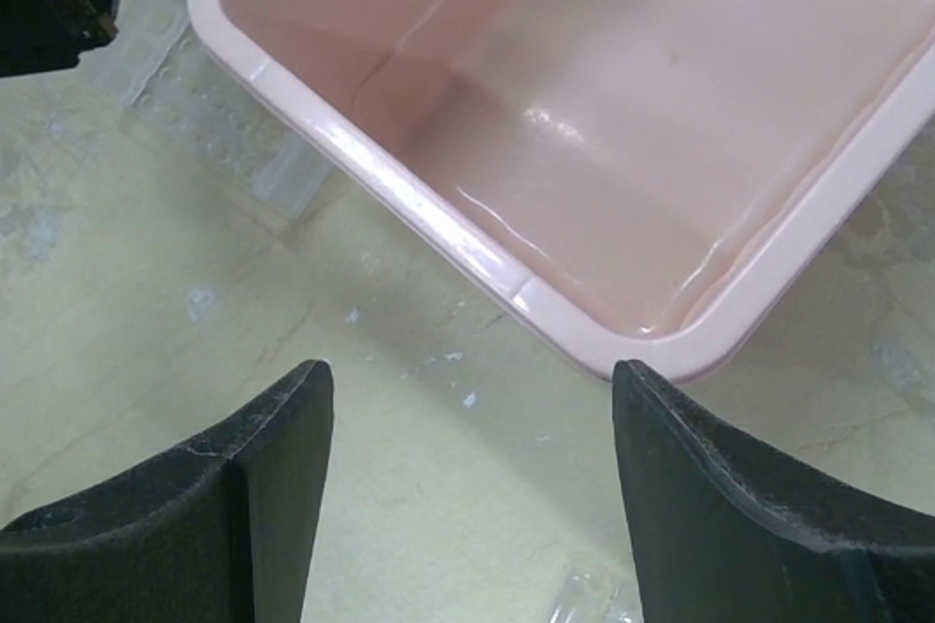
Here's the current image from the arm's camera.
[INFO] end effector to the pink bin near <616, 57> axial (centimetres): 23.7
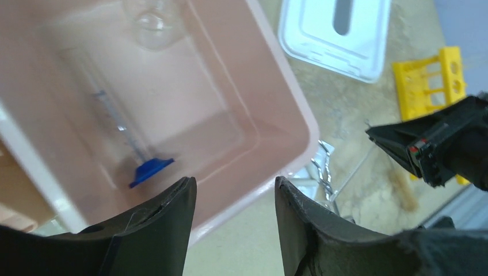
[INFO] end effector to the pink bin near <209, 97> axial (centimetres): 19.3
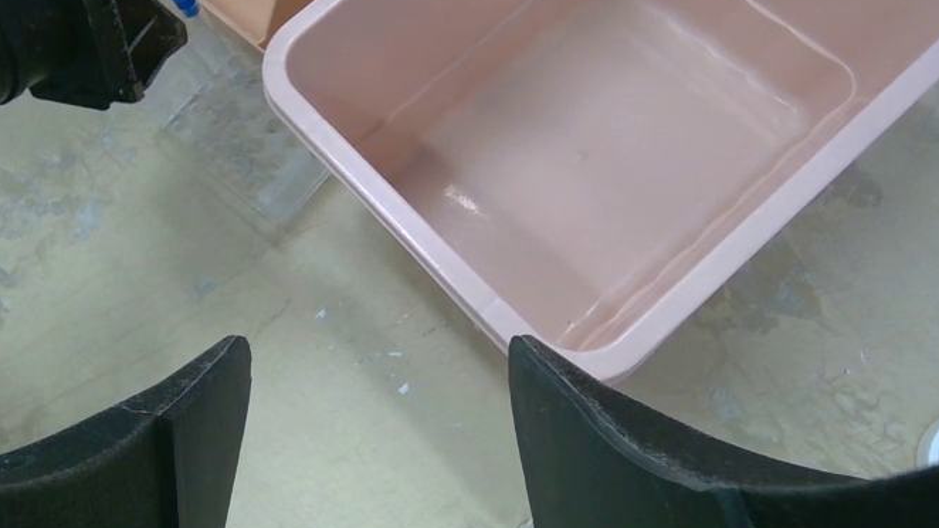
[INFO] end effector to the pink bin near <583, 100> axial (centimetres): 26.8
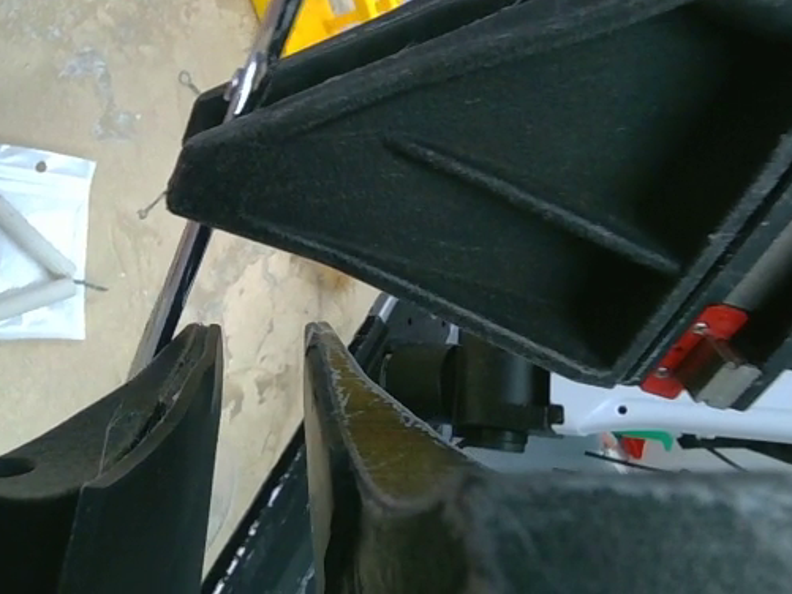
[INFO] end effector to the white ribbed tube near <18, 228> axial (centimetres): 14.3
